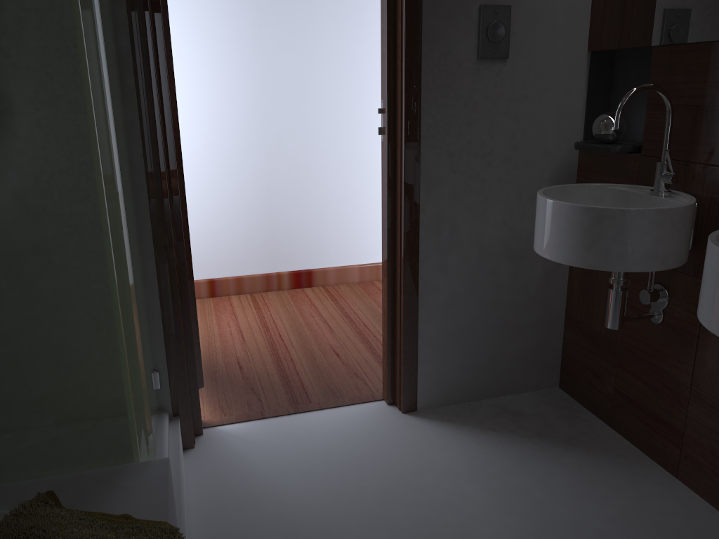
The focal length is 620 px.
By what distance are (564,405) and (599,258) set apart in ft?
3.04

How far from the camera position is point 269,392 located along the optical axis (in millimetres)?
2478

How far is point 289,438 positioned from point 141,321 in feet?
2.47

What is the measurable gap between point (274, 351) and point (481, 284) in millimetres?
1074

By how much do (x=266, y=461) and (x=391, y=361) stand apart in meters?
0.59

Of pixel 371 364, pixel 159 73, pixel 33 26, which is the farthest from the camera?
pixel 371 364

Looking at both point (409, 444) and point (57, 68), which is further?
point (409, 444)

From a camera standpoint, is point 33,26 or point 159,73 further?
point 159,73

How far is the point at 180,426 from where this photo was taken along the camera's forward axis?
6.73 feet

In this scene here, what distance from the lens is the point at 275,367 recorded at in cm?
270

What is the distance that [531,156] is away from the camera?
2.17 meters

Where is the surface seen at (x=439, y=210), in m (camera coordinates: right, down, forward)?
(0.27, -0.20, 2.13)

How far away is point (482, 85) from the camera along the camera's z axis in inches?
80.8

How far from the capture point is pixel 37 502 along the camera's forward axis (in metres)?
1.06

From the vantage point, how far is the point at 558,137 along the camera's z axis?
2.19m

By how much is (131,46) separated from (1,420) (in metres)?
1.06

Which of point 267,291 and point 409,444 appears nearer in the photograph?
point 409,444

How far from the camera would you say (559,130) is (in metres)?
2.18

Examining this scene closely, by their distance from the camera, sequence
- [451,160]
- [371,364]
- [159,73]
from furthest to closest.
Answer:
[371,364]
[451,160]
[159,73]

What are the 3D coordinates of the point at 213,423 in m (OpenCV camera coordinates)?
(-0.53, 0.56, 2.26)

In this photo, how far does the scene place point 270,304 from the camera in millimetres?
3461

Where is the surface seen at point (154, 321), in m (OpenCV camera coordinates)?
(-0.64, 0.16, 1.96)

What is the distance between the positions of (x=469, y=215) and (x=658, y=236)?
71cm
